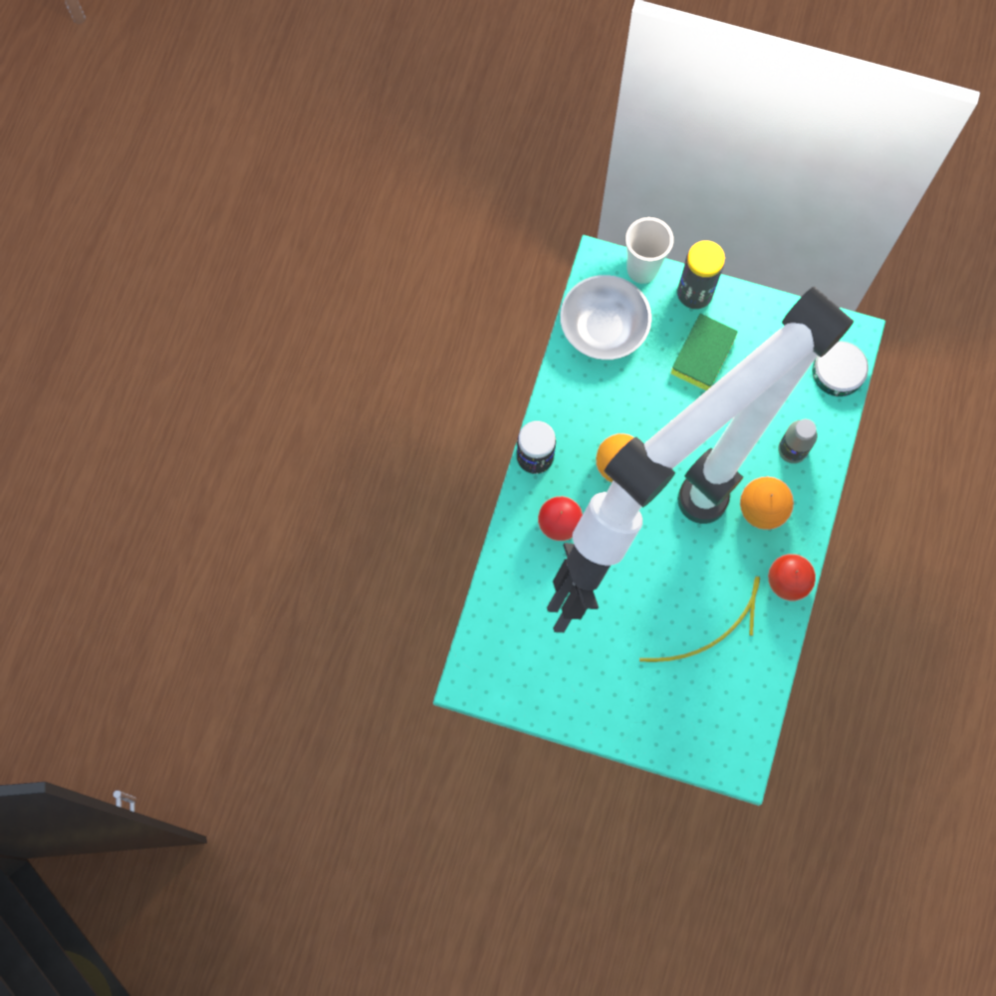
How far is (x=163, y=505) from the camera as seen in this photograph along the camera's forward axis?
3143 millimetres

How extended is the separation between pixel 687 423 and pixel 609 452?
0.491m

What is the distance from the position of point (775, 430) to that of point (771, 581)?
0.852 feet

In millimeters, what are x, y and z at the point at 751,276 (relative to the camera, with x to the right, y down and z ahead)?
(504, -440, 3035)

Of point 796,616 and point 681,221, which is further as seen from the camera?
point 681,221

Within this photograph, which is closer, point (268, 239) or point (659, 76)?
point (659, 76)

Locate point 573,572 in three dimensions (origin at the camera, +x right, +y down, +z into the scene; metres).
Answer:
(0.098, 0.096, 1.984)

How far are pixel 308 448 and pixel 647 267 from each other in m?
1.019

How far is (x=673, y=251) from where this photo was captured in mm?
3035

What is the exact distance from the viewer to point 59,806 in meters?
2.048

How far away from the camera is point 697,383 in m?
2.441

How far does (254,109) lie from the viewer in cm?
339.4

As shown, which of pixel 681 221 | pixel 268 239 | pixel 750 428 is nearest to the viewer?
pixel 750 428

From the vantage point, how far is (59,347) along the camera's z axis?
3.237 metres

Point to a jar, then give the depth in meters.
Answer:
[536, 447], 2.322 meters

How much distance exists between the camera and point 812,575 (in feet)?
7.584

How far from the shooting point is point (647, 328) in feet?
7.992

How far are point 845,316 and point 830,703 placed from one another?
1.355m
